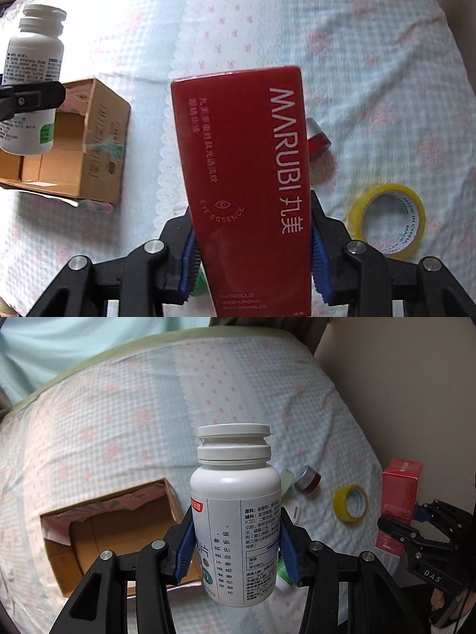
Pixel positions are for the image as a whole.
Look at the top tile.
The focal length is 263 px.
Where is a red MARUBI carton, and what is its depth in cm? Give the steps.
Pixel: (248, 189)
Edges: (188, 203), (310, 190)
Span in pixels = √((310 − 188)² + (203 − 190)²) = 123 px
Actual span ≈ 4.1 cm
Distance from the camera = focal length × actual span / span in pixels = 263 × 4.1 / 123 = 8.8 cm
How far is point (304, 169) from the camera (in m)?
0.082
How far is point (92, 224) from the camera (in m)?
0.354
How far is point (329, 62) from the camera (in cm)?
37.6
